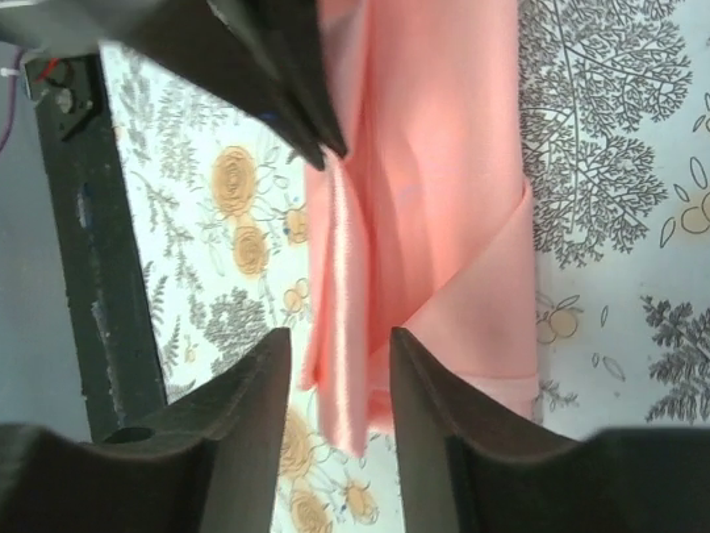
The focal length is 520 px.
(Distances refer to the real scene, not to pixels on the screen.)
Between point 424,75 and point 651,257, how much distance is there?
0.107 m

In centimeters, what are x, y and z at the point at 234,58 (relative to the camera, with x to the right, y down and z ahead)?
(-3.1, -5.4, 13.4)

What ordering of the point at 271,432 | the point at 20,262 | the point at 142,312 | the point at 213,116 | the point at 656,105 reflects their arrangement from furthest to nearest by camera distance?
the point at 20,262 > the point at 142,312 > the point at 213,116 > the point at 656,105 > the point at 271,432

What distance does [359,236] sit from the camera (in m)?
0.197

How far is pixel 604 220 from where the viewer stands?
6.92 inches

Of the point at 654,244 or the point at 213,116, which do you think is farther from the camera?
the point at 213,116

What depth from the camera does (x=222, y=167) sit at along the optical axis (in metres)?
0.299

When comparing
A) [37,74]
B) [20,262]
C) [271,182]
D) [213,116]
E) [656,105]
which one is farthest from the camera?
[20,262]

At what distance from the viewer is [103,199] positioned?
1.291 feet

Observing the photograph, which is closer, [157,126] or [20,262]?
[157,126]

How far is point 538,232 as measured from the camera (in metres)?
0.190

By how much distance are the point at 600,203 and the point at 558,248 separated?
20 mm

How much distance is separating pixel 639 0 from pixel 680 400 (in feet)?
0.421

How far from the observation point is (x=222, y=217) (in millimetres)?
302

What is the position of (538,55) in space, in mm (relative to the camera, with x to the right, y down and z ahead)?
(66, -75, 186)

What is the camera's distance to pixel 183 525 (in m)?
0.055

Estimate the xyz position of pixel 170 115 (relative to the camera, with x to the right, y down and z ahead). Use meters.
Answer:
(-0.119, -0.097, 0.330)

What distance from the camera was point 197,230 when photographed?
31.7cm

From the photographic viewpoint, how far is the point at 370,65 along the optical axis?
0.725 ft

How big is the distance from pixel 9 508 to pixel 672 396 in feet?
0.605

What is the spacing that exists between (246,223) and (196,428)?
0.221 m

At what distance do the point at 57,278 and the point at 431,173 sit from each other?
15.26 inches

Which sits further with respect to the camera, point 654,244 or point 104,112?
point 104,112
